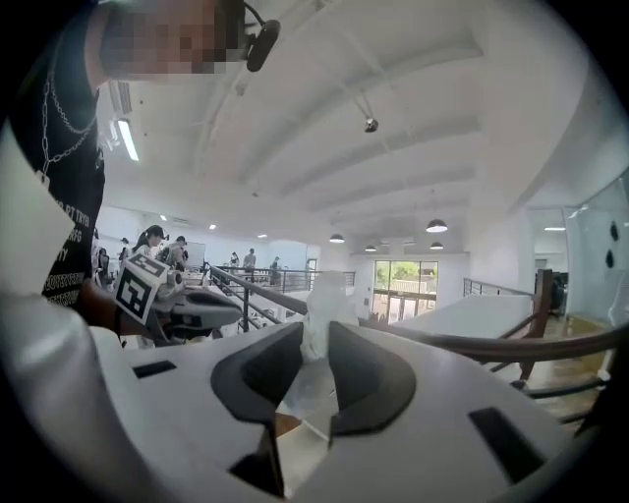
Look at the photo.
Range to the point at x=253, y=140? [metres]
The depth is 2.604 metres.
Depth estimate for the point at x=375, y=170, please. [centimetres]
About 342.9 centimetres.
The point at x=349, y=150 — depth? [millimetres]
I'd estimate 2912 millimetres.
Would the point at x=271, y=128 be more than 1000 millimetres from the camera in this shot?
Yes
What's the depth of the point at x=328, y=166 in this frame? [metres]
The camera is 3.527 metres from the point at x=328, y=166.
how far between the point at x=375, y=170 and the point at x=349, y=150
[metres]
Best guess: 0.971 metres.
